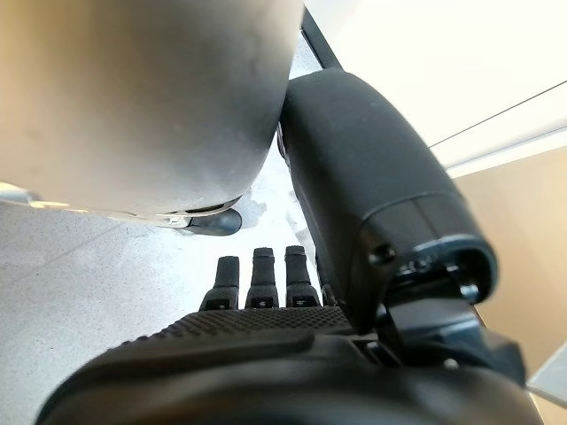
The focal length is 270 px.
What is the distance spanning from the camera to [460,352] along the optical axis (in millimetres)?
46

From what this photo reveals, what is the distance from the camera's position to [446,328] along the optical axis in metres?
0.047

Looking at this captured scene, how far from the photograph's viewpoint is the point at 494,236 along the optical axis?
2.269 ft

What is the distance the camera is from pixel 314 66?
87.0cm

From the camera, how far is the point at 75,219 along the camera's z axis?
0.631m

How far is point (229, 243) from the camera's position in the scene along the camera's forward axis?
748 mm

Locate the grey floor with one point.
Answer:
[80, 266]
